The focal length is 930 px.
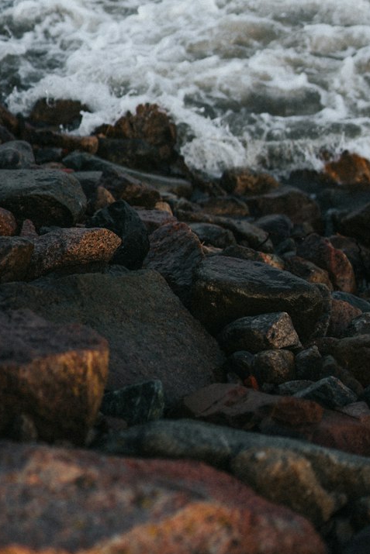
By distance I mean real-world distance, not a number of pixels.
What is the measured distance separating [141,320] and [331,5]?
5.01m

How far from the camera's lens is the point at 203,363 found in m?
3.63

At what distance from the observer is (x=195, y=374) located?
354 centimetres

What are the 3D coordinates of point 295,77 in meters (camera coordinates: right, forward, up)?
(0.85, 7.08, 1.54)

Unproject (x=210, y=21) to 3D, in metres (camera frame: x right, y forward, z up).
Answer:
(0.21, 7.47, 2.10)

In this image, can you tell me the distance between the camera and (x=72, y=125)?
632cm

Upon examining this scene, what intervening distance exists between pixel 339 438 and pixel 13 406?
3.61 feet

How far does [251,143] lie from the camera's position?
645 cm

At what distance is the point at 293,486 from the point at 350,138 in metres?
4.46

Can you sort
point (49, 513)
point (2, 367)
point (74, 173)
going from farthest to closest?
point (74, 173) > point (2, 367) > point (49, 513)

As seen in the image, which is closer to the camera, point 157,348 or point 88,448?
point 88,448

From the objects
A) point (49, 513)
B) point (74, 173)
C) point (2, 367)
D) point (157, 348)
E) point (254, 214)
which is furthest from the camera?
point (254, 214)

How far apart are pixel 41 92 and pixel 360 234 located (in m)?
2.45

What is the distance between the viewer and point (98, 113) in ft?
21.1

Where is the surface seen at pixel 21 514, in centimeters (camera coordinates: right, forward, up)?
(-35, 201, -50)

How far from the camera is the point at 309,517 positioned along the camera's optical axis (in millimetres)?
2542

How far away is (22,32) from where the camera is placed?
7141 millimetres

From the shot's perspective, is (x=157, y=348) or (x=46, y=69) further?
(x=46, y=69)

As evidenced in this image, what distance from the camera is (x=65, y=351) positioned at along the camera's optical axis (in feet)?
8.65

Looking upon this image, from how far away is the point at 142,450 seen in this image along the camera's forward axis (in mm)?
2585

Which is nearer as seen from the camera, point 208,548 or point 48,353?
point 208,548

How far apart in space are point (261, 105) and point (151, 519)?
5100 mm

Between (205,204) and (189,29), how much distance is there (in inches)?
86.7
